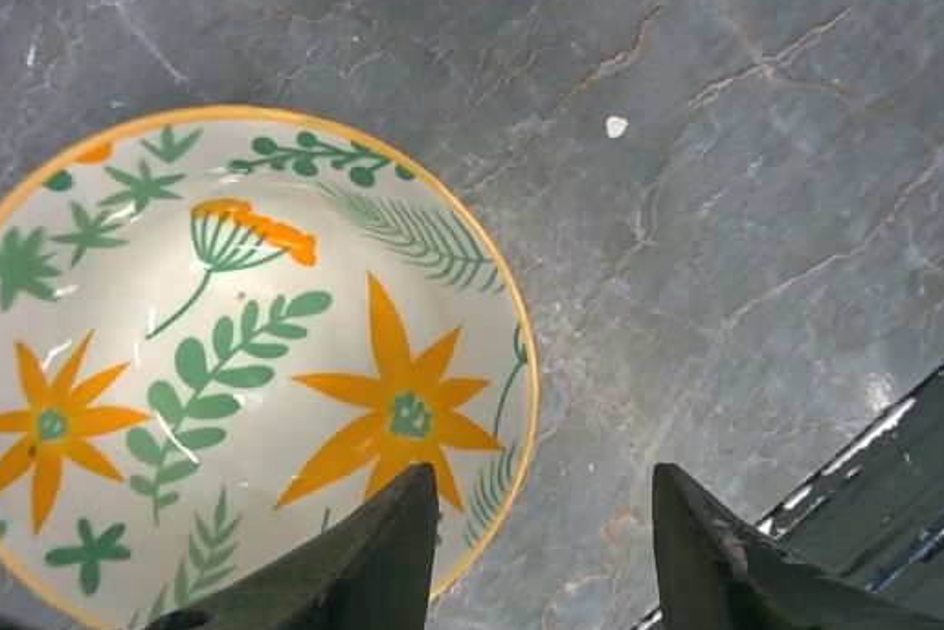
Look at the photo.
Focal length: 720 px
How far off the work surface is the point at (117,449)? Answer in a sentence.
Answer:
It's 2.2 centimeters up.
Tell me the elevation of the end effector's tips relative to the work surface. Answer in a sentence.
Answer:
The drop is 8.0 centimeters.
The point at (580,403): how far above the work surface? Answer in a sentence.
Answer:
It's 0.0 centimeters up.
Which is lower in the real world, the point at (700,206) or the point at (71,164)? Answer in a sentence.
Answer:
The point at (700,206) is lower.
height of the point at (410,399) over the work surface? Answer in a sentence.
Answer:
Its height is 2.0 centimeters.
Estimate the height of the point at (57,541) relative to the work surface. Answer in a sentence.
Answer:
It's 4.7 centimeters up.
